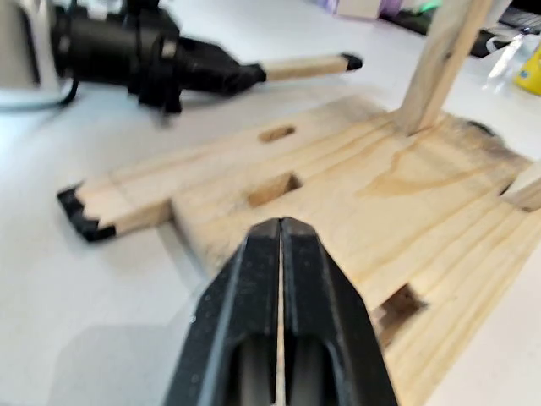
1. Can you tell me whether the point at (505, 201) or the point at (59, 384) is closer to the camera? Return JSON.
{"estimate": "point at (59, 384)"}
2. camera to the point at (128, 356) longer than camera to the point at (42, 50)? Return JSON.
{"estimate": false}
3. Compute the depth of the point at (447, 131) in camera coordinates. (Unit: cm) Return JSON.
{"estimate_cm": 20.6}
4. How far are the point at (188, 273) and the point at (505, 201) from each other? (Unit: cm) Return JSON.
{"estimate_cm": 19.5}
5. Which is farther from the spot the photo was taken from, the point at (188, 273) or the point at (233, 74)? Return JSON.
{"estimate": "point at (233, 74)"}
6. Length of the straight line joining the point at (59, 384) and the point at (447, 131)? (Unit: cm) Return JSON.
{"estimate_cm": 28.3}
